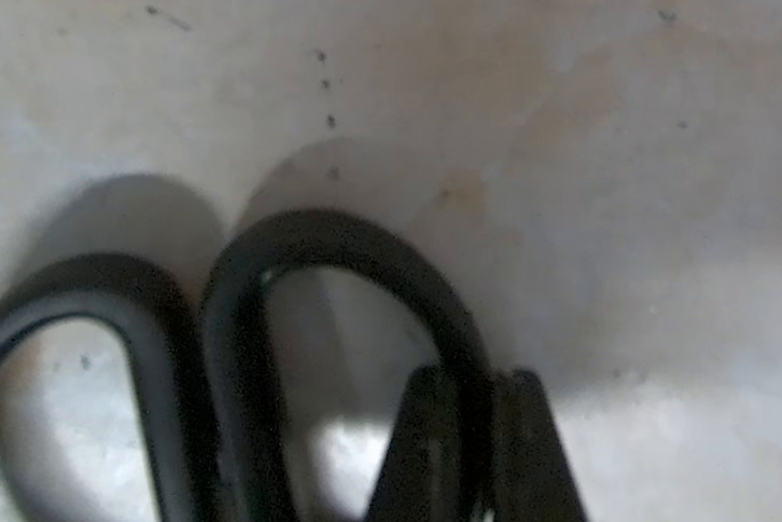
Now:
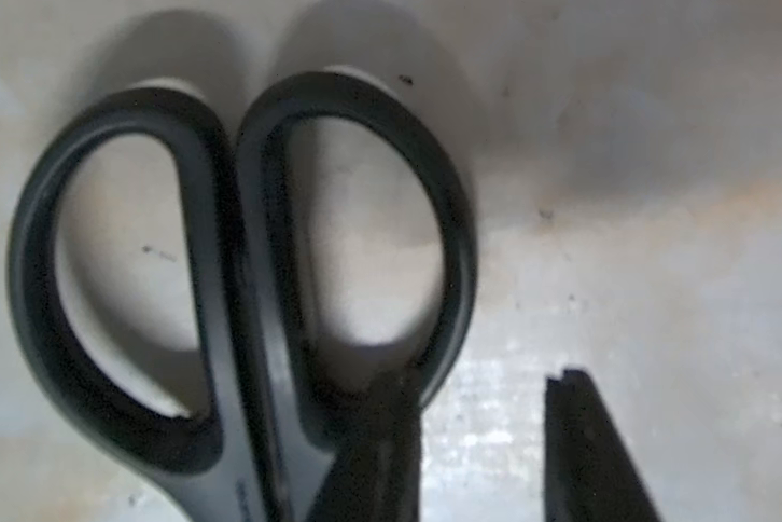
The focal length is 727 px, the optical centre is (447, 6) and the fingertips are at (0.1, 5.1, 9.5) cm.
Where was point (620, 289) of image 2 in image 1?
[738, 118]
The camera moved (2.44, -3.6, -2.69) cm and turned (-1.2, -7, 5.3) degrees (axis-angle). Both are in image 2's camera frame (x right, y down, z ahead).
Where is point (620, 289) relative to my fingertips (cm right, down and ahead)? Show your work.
Same point in image 1: (738, 118)
Lens distortion: small
With the camera's turn undone = (738, 118) rotated by (1.2, 7, -5.3) degrees = (855, 76)
Disparity in x = 855 - 620 = 235 px
Pixels from centre = 855 - 447 = 408 px
Depth = (focal length * move right - pixels from centre * move ahead) / disparity = (727 * 2.44 - 408 * (-2.69)) / 235 = (1773.88 - (-1097.52)) / 235 = 2871.4 / 235 = 12.2 cm
Right of the camera: about 2.9 cm
Down from the camera: about 4.4 cm
Offset = (right, down, depth) - fingertips = (2.9, 4.4, 12.2) - (0.1, 5.1, 9.5) = (2.8, -0.7, 2.7) cm
Would closing now pinch that exact spot? no
